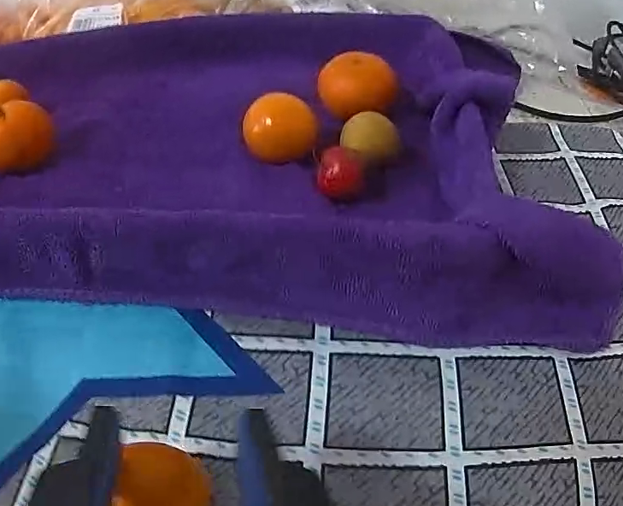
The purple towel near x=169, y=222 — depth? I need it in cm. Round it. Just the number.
17
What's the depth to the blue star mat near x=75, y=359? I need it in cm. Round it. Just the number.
17
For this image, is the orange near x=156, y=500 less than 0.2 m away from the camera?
Yes
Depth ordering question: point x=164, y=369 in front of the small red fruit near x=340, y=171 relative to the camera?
Yes
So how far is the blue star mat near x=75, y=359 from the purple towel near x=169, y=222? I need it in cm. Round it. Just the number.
6
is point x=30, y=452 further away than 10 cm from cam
Yes
